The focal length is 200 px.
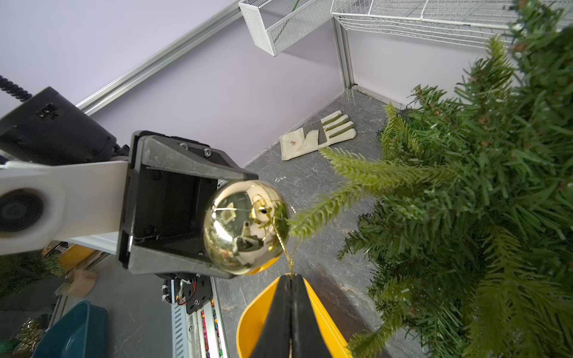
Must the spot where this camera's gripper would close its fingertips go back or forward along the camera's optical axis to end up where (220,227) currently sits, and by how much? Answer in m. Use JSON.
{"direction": "forward", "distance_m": 0.018}

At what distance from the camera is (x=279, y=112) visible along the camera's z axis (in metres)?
0.739

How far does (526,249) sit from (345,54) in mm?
758

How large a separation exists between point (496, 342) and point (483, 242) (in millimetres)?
61

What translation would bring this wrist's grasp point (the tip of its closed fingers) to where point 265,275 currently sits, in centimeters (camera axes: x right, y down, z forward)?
(-5.6, 17.7, 38.8)

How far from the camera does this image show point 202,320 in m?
0.480

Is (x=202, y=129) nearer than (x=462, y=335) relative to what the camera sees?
No

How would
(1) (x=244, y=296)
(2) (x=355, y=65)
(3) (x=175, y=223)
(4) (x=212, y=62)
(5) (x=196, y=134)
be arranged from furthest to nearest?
1. (2) (x=355, y=65)
2. (5) (x=196, y=134)
3. (4) (x=212, y=62)
4. (1) (x=244, y=296)
5. (3) (x=175, y=223)

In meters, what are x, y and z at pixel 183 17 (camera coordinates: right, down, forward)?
(-0.263, -0.369, 0.505)

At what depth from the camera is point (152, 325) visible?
52.0 cm

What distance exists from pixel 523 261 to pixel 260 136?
69.2 centimetres

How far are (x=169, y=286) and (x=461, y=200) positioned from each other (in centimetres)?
68.1

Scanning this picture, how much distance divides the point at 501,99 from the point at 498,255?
100 millimetres

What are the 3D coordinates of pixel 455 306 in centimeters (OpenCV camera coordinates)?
(15.0, 11.1, 18.0)

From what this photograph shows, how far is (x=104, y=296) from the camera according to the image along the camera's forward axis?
2.101 feet

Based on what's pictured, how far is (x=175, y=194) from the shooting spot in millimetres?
166

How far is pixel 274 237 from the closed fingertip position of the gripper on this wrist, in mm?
29

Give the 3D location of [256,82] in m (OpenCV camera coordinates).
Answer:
(-0.103, -0.280, 0.655)

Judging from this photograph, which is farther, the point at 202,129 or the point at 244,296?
the point at 202,129

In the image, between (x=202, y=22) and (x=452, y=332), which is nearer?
(x=452, y=332)

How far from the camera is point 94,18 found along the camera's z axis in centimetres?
44.1

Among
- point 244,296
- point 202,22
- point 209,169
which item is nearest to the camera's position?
point 209,169

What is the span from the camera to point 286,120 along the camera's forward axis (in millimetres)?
766

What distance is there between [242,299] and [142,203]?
413 millimetres

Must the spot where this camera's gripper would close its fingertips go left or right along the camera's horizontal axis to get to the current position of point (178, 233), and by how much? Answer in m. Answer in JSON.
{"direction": "left", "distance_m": 0.093}

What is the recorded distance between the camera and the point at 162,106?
0.569 m

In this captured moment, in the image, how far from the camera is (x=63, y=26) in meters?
0.429
